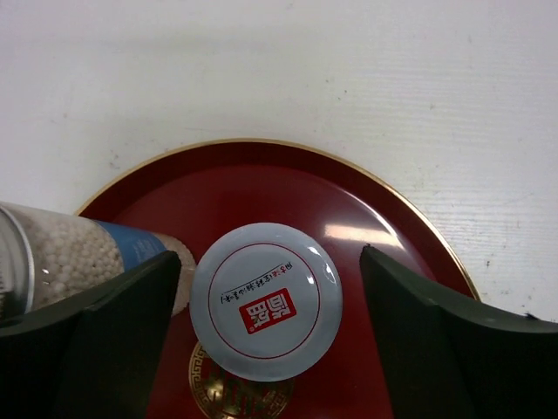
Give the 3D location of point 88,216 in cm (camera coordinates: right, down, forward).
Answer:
(-13.0, 0.3, 23.1)

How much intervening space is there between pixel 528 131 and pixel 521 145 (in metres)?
0.01

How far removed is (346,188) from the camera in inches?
9.05

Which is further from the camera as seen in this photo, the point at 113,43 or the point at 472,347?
the point at 113,43

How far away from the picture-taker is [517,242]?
0.22 meters

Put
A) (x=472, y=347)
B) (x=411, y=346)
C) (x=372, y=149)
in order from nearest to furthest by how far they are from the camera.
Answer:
(x=472, y=347), (x=411, y=346), (x=372, y=149)

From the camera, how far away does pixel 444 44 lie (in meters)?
0.24

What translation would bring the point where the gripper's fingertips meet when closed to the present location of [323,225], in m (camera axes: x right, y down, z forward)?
(0.034, -0.011, 0.082)

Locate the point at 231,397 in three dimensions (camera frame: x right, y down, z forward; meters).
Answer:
(-0.032, 0.119, 0.219)

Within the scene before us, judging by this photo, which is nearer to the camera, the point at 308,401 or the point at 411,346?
the point at 411,346

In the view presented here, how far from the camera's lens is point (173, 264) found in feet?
0.47

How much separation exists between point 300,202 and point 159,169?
0.10 metres

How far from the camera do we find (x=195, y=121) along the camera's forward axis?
0.26 metres

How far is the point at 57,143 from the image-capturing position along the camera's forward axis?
0.27 meters

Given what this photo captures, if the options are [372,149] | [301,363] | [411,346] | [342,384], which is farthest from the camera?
[372,149]

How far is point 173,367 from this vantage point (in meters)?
0.23

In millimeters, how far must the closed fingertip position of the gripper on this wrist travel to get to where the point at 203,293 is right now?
31

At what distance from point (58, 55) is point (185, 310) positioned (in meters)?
0.23

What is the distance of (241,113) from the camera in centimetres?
25.3

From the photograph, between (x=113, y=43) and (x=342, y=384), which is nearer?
(x=342, y=384)

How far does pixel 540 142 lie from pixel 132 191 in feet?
0.92

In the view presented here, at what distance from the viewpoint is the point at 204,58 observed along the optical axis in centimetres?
26.4

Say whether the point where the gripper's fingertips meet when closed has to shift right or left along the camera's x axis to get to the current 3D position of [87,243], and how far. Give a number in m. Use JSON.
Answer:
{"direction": "left", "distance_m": 0.069}

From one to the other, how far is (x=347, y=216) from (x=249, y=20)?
6.69 inches

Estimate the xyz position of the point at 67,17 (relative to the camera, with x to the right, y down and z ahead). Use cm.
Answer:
(-17.8, -16.3, 28.3)

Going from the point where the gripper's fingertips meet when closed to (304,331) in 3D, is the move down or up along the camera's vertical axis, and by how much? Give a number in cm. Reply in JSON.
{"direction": "down", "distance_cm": 2.6}

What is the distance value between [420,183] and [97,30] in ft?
0.92
